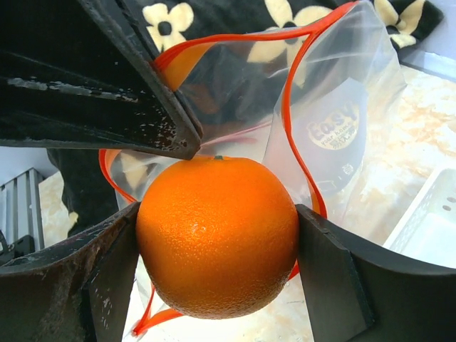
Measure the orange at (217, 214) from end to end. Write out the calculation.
Real size ≈ 6.5 cm
Edges: (217, 157), (217, 318)
Size in pixels = 318 − 157 = 161 px
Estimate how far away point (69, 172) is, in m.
0.413
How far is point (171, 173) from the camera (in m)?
0.119
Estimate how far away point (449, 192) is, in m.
0.287
